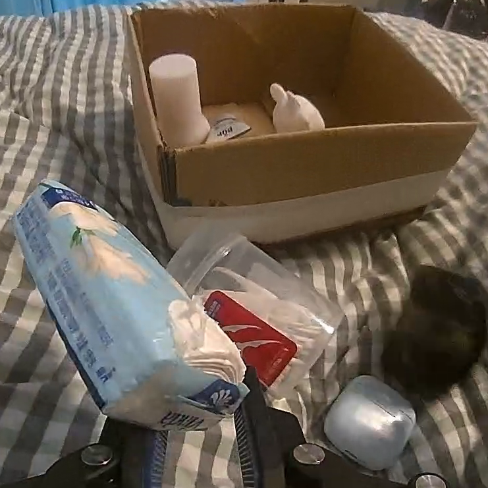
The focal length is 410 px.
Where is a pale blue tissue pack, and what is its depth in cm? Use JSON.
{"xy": [154, 361], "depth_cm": 7.2}
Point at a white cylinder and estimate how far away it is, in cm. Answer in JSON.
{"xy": [172, 76], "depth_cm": 24.4}
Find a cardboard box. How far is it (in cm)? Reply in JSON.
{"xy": [396, 135], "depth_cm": 20.6}
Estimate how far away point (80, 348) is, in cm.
8.0
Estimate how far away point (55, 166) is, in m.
0.279
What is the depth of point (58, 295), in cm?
8.8
